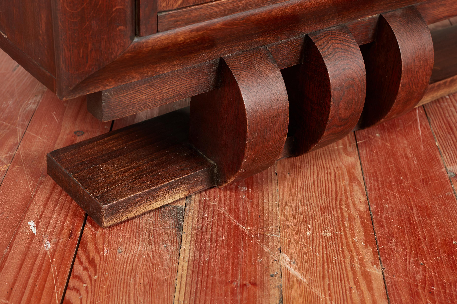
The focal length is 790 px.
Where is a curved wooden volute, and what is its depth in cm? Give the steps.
Position in the image: (241, 116)
Endpoints: (223, 185), (260, 48)
Size in the image = √((260 − 223)² + (185 − 48)²) = 142 px
True size ≈ 14.5 cm
Depth = focal length × true size ÷ size in the image = 790 × 14.5 ÷ 142 = 80.7 cm
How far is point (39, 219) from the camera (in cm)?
80.7
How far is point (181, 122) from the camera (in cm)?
91.2
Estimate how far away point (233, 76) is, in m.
0.774
